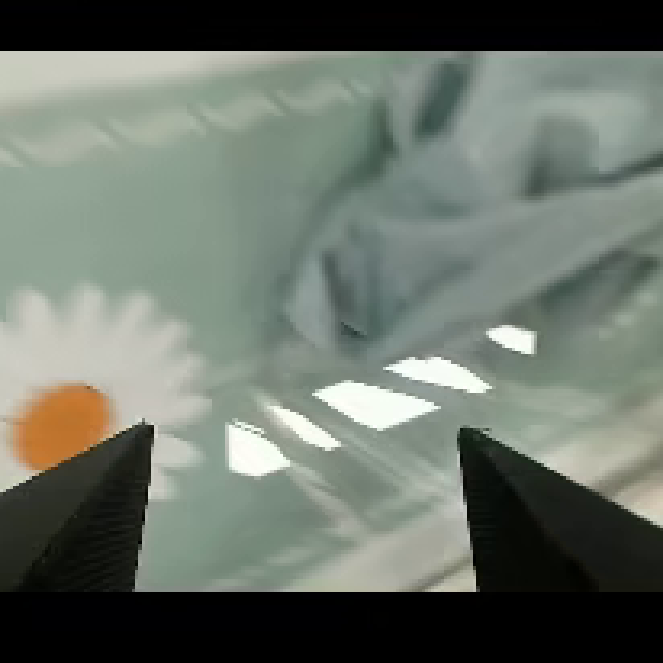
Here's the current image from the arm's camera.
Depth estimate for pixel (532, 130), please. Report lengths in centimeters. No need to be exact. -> It's roughly 40 centimeters from the lens.
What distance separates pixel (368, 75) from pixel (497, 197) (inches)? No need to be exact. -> Looks like 4 inches.
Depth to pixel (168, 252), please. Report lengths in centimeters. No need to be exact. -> 30 centimeters from the camera.
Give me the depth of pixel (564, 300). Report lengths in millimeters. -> Estimated at 452 millimeters.
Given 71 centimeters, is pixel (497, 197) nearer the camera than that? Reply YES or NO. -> YES
